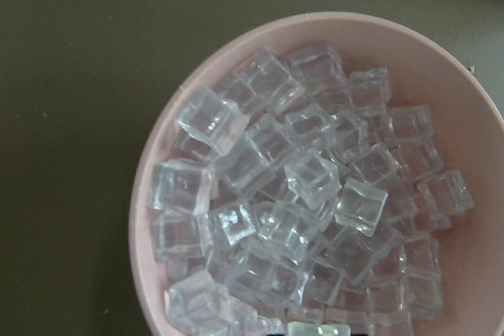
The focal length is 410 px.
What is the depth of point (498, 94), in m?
0.33
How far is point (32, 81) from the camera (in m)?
0.25
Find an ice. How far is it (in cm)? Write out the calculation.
Location: (212, 119)
Edge pixels: (187, 104), (240, 136)
Size in pixels = √((240 − 187)² + (136 − 104)²) = 62 px
True size ≈ 2.9 cm
Distance = focal length × true size ÷ size in pixels = 410 × 2.9 ÷ 62 = 19.2 cm
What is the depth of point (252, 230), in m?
0.22
